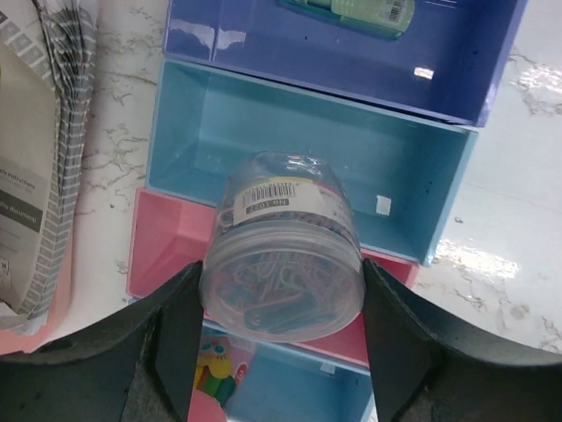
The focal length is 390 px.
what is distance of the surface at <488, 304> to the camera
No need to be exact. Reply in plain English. It's about 29 cm away.
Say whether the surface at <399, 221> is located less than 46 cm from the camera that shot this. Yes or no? yes
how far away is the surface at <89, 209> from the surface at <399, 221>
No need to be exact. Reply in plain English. It comes to 25 cm.
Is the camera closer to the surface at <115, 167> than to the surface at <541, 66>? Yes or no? no
